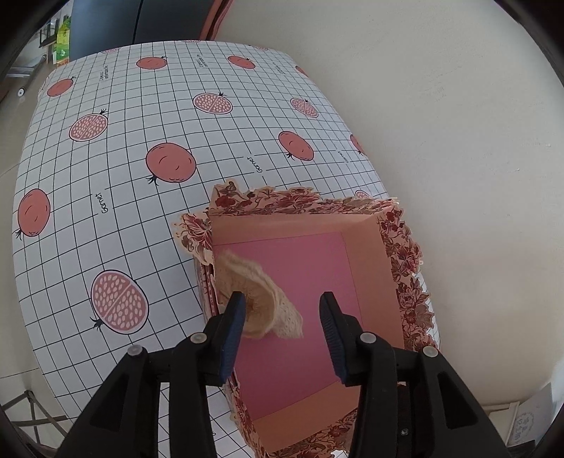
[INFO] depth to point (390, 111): 41 centimetres.
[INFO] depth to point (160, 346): 18 centimetres.
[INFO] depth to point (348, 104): 48 centimetres.
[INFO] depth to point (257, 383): 21 centimetres.
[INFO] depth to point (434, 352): 6 centimetres.
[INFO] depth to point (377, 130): 46 centimetres.
